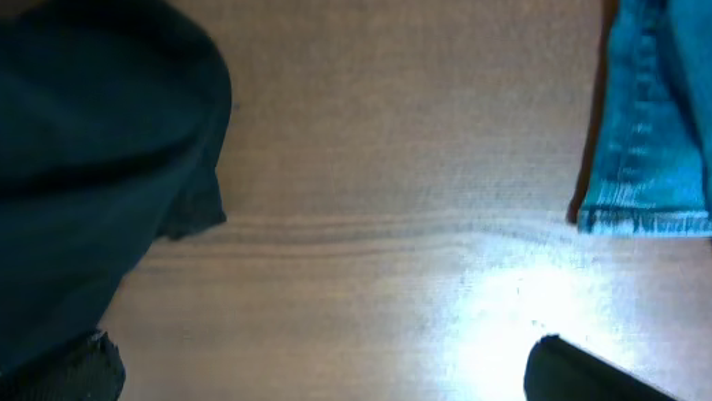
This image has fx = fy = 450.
The z-distance from the camera to the surface at [175, 227] is 24.2 centimetres.
In camera coordinates, the surface at [523, 107] has a depth of 25.9 centimetres.
The surface at [607, 214] and the surface at [69, 325] are 33.2 centimetres apart.
In camera coordinates, the surface at [573, 70] has a depth of 25.5 centimetres.
The distance between the camera and the surface at [644, 34] comes out to 24.3 centimetres.
distance from the surface at [523, 107] to the surface at [644, 34] is roughly 6.8 centimetres
The surface at [217, 277] lies at a distance from the surface at [175, 227] of about 5.1 centimetres.
